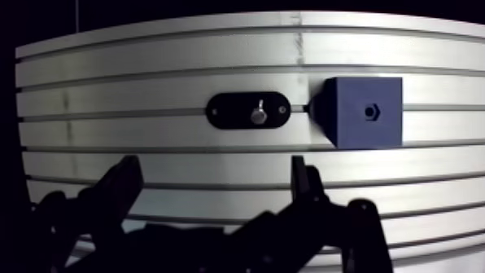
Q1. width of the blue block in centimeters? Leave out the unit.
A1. 7.4

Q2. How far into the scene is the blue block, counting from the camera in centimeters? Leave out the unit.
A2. 31.6

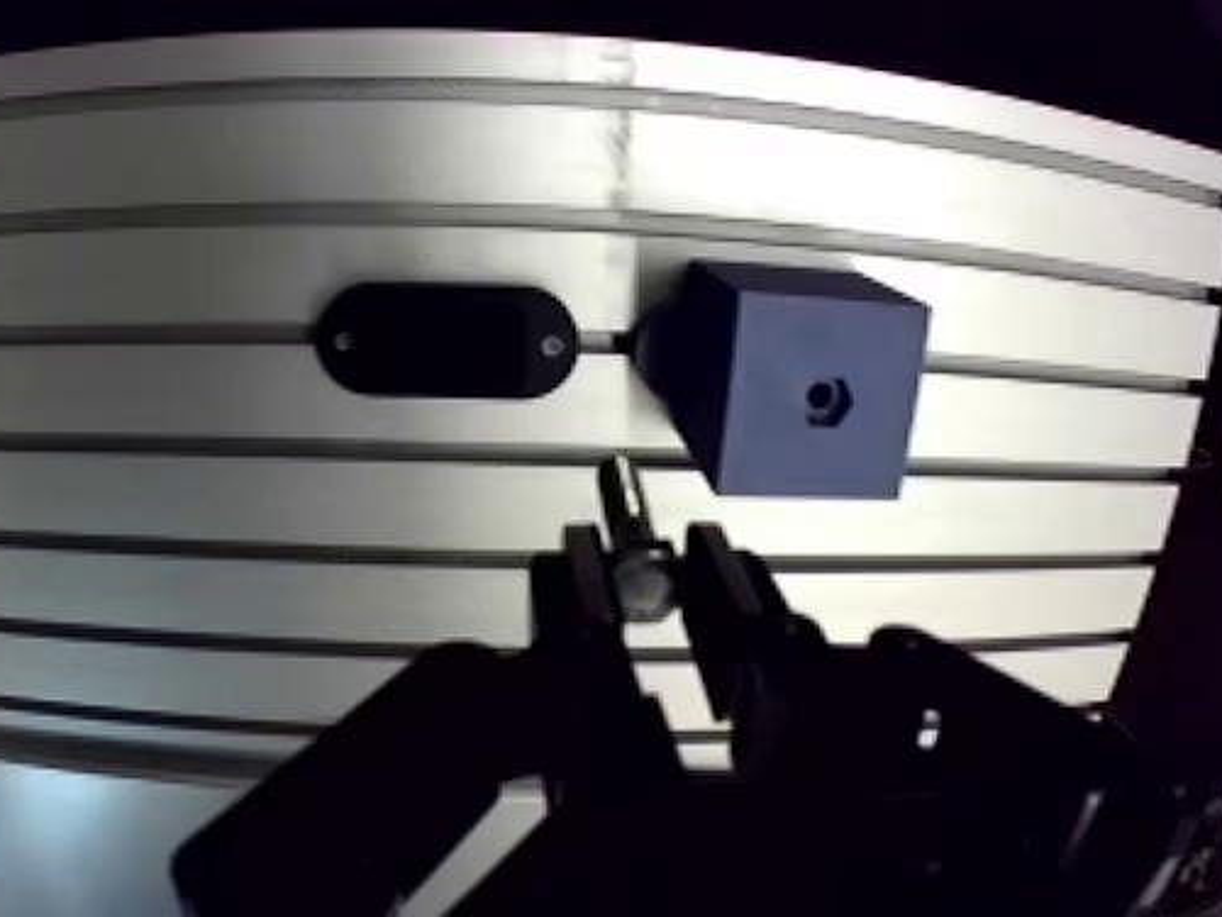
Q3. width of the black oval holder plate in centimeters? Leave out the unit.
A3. 4.3

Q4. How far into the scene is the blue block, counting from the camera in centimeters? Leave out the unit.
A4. 30.7

